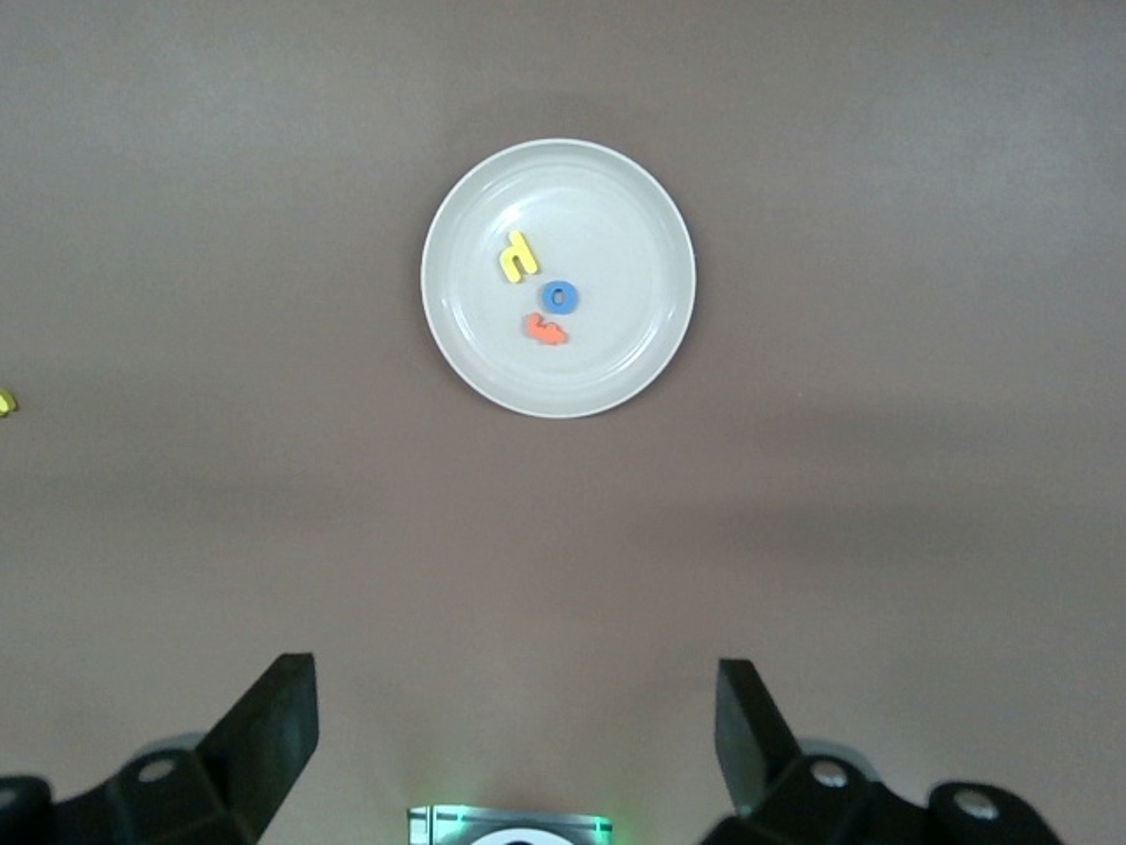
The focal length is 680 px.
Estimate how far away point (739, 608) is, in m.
0.585
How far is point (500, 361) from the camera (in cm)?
52.2
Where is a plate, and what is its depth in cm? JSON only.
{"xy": [560, 264], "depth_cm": 50.7}
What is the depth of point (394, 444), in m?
0.551
